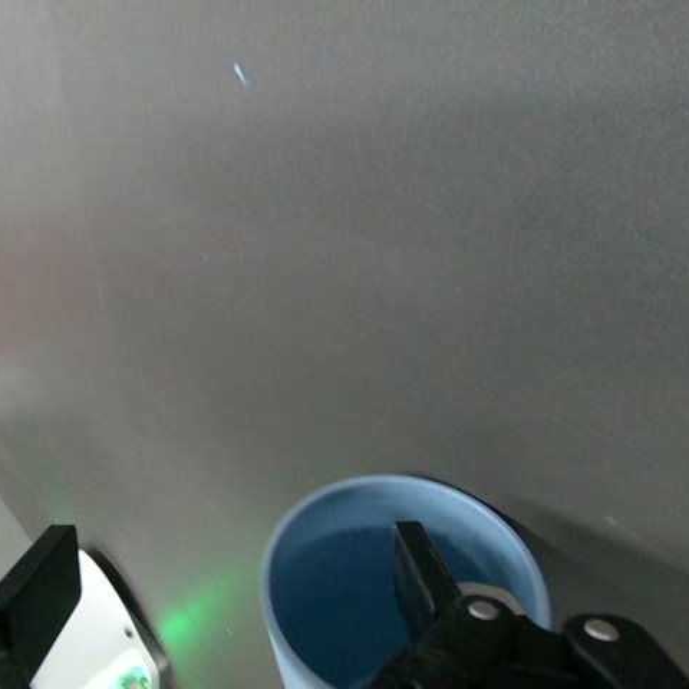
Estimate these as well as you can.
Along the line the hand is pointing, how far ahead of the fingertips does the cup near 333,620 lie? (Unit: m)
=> 0.017 m
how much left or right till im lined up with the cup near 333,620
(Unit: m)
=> 0.030 m to the right
